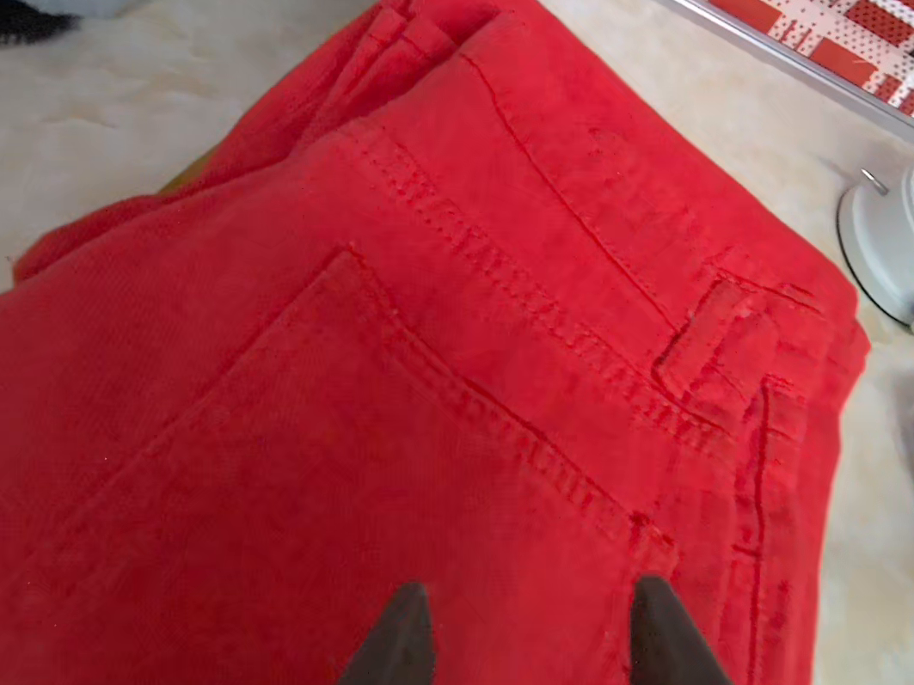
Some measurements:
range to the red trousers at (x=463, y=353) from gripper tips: 3 inches
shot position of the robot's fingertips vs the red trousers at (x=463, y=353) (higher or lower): lower
